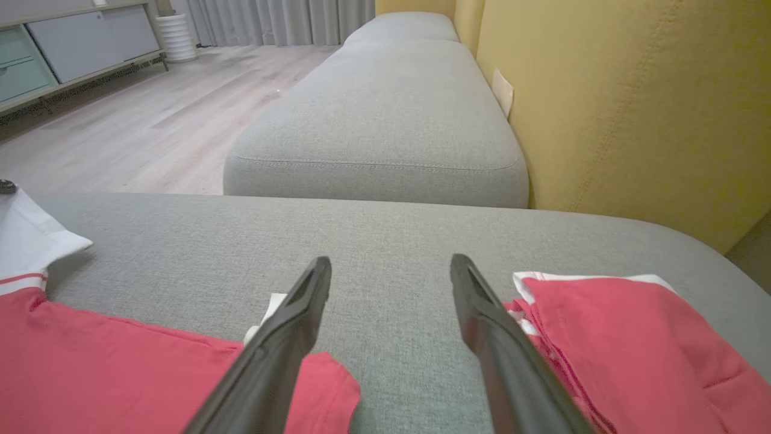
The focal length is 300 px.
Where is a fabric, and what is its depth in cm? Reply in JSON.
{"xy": [416, 143], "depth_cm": 50.4}
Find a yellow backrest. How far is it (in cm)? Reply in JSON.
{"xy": [638, 76], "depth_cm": 32.2}
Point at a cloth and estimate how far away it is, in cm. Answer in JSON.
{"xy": [654, 375], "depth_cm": 12.6}
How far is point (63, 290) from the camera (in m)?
0.23
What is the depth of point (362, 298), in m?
0.23
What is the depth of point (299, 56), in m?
2.74
